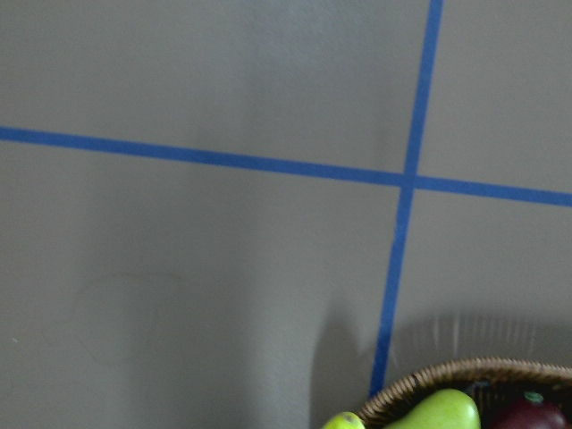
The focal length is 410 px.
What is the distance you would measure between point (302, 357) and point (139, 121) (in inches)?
8.32

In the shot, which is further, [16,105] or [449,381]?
[16,105]

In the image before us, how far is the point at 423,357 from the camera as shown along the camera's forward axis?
0.307 meters

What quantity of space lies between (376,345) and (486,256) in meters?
0.105

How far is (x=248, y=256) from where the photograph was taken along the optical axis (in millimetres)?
304

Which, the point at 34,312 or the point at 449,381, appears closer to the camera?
the point at 449,381

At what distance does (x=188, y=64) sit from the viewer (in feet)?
0.983

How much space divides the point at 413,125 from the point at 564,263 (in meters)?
0.154

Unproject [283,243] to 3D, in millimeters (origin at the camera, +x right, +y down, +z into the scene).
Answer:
(-2, 22, 304)

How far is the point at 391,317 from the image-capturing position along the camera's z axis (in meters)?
0.306

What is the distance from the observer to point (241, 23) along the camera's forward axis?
0.300 m

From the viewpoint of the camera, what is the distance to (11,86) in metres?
0.298

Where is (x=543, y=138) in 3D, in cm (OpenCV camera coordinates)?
(19.1, -5.6, 30.5)

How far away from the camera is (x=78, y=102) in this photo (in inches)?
11.77

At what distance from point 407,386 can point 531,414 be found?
3.44 inches

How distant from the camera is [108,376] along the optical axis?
1.000 ft

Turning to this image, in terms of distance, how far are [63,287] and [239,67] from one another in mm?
207

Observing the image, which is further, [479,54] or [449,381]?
[479,54]

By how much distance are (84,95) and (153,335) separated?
183 mm

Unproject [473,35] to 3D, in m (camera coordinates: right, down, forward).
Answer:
(0.137, -0.131, 0.302)

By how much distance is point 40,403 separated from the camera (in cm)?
30.5
